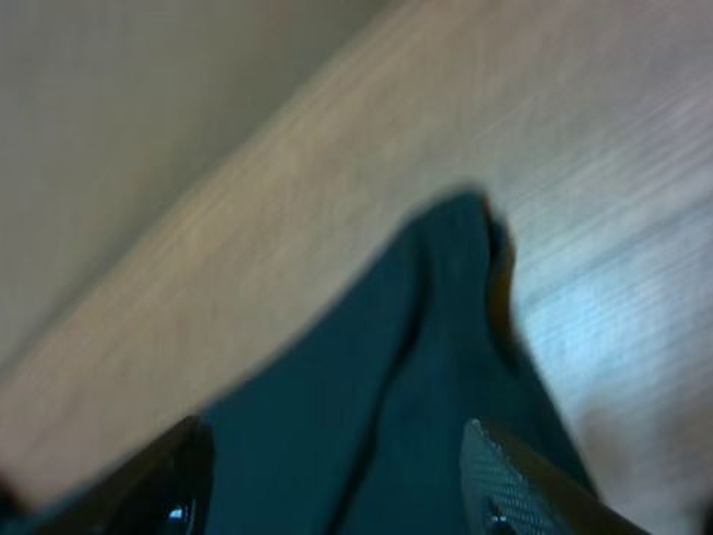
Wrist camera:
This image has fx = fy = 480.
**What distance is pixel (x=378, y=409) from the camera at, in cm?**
It's 21.9 centimetres away.

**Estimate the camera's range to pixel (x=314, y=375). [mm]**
239 millimetres from the camera.

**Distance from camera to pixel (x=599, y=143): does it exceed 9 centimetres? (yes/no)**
Yes.

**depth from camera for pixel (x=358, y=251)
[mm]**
Estimated at 241 millimetres.

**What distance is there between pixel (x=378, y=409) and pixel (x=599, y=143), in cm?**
I'd say 14.5 centimetres.

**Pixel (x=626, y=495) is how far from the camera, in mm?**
About 170 millimetres from the camera.

